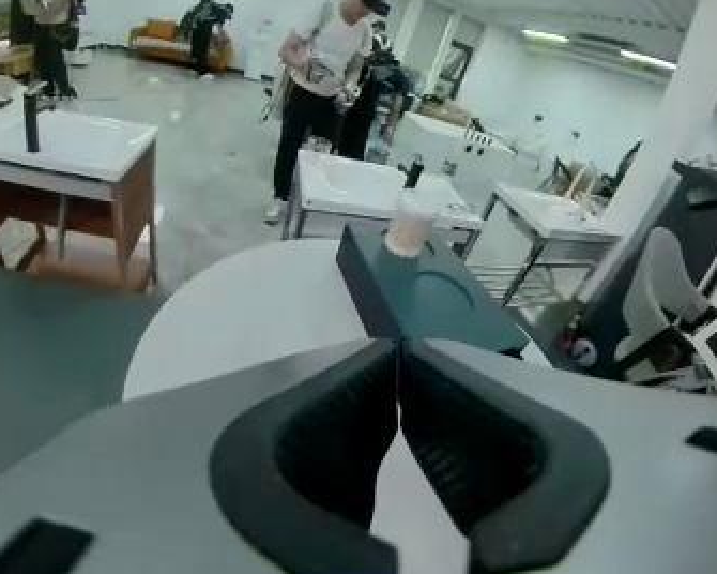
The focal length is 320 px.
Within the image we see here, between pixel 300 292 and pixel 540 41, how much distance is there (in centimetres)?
662.6

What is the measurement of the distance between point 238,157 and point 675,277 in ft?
11.26

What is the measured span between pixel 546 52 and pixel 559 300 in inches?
214.18

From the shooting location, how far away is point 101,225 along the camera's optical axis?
1152mm

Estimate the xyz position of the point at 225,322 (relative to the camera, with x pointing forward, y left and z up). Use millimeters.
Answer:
(378, 151, -45)

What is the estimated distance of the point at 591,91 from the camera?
402.0 cm

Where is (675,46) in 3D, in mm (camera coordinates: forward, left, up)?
(2394, -4471, 3039)

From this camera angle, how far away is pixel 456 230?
1275 mm

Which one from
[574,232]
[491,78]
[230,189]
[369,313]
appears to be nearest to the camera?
[369,313]

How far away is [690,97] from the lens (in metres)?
1.06

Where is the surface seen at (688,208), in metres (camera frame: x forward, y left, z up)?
(0.938, -1.369, 0.223)

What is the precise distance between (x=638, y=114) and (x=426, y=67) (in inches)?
150.95

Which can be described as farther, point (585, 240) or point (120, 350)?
point (585, 240)

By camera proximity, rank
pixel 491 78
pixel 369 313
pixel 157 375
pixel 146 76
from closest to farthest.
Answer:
pixel 157 375
pixel 369 313
pixel 146 76
pixel 491 78

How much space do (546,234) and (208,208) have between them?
2.26m

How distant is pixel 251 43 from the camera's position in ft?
15.12

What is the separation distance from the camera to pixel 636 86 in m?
3.33

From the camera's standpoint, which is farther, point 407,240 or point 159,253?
point 159,253

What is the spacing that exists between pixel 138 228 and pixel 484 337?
146.9 centimetres

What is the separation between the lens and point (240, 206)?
2.46 metres

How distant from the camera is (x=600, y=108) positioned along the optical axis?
13.060ft

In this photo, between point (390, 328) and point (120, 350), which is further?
point (120, 350)

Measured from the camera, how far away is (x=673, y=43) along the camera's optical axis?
2.38 m
